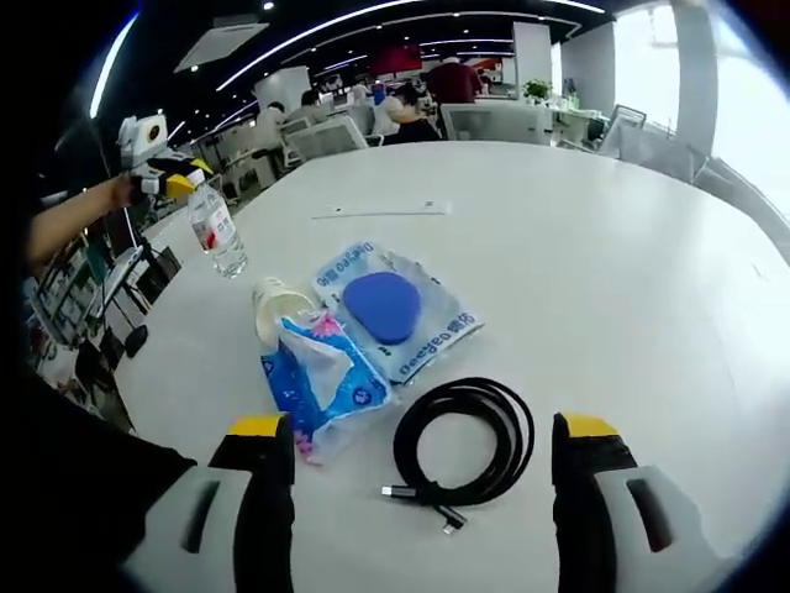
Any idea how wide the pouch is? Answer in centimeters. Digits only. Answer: 7.5
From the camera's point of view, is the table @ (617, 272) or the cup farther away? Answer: table
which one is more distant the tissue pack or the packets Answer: packets
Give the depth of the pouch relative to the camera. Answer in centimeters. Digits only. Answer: 28.9
